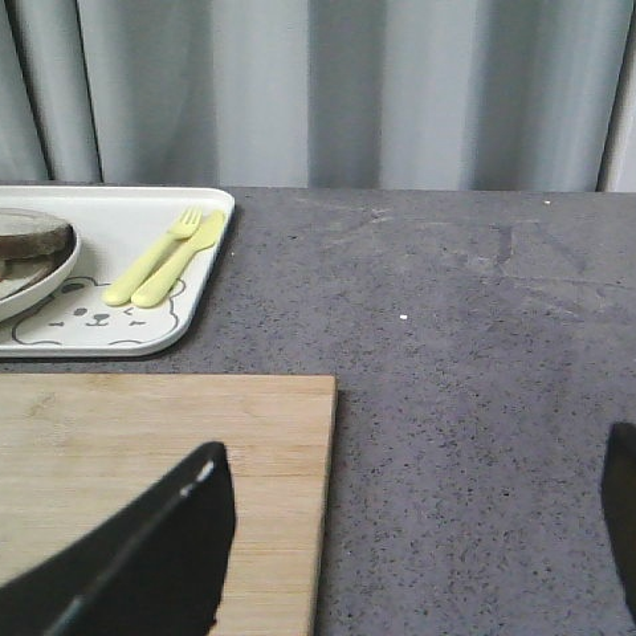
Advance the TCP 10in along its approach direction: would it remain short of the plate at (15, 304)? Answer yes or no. Yes.
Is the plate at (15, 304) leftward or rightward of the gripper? left
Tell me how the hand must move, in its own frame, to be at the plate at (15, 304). Left: 11.1in / down: 3.6in / forward: 13.1in.
